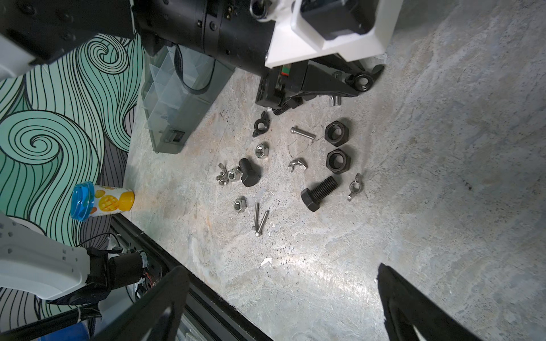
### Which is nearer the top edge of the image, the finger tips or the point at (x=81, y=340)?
The finger tips.

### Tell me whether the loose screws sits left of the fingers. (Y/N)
Y.

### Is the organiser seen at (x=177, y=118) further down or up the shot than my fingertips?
Up.

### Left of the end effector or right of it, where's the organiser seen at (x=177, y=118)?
Left.

